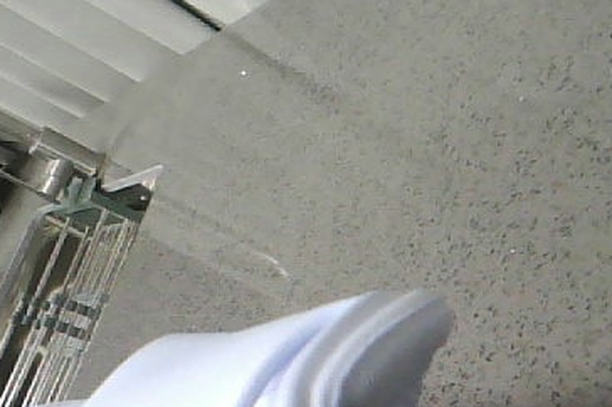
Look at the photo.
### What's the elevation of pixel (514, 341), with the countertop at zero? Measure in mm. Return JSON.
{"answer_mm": 0}

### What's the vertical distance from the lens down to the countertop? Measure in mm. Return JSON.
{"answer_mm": 254}

